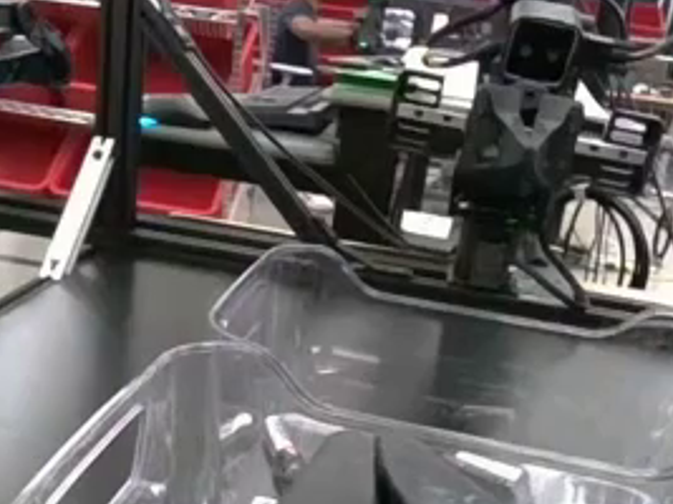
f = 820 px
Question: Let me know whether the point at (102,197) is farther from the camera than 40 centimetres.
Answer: yes

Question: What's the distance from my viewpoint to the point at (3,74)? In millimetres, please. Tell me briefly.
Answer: The z-distance from the camera to the point at (3,74) is 836 millimetres.

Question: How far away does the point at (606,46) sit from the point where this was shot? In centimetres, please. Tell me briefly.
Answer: The point at (606,46) has a depth from the camera of 62.6 centimetres.

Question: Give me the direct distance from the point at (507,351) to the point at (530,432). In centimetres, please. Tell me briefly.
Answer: A string stretched from the point at (507,351) to the point at (530,432) would measure 13.7 centimetres.

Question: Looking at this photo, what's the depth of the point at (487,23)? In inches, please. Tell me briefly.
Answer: The camera sees the point at (487,23) at a depth of 25.2 inches.

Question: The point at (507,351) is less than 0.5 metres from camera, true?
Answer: no

